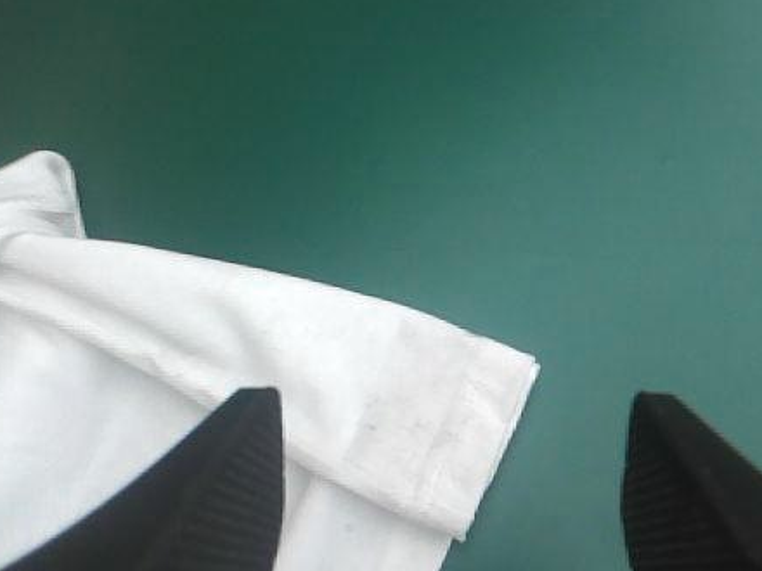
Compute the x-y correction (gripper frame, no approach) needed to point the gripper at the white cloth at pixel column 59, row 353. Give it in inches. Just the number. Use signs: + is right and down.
-6.0, 3.6
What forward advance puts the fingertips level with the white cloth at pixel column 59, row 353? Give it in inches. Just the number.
7.6
